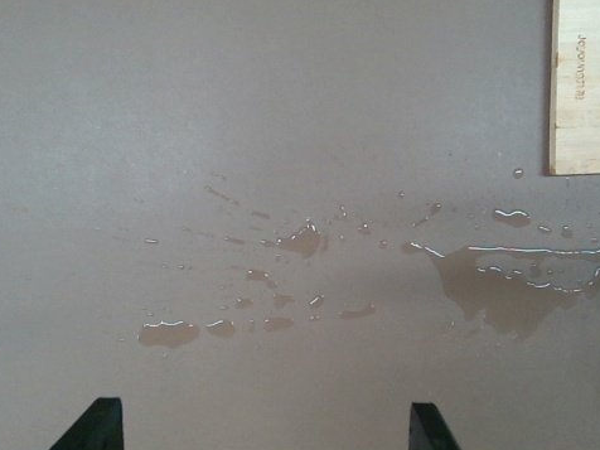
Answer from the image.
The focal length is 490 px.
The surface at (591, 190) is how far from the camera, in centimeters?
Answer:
~58.6 centimeters.
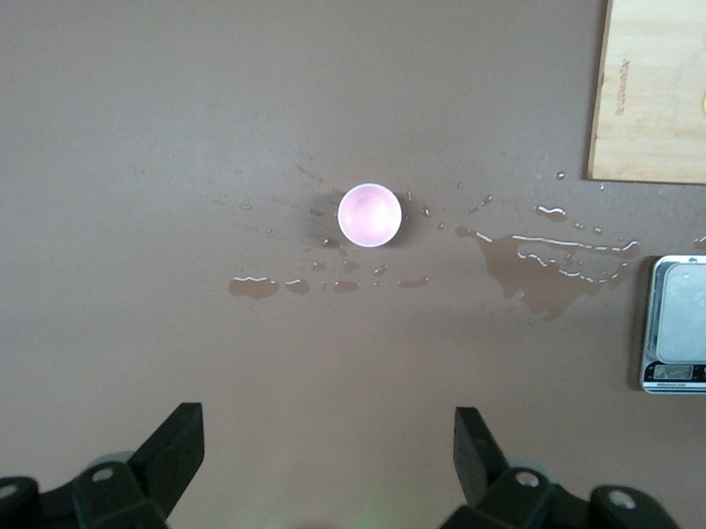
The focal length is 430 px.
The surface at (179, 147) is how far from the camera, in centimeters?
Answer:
~59.5 centimeters.
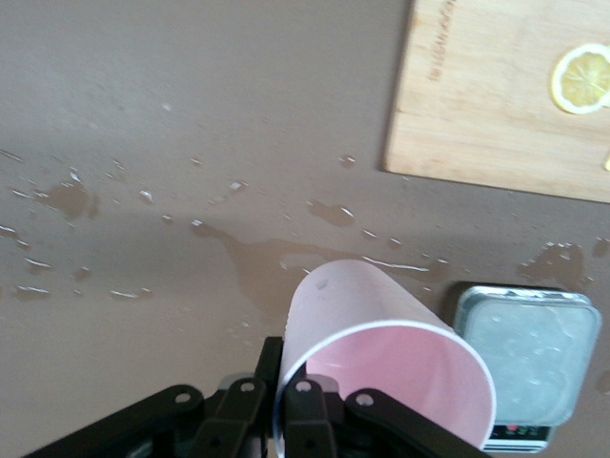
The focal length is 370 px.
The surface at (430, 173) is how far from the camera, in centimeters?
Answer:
~35.0 centimeters.
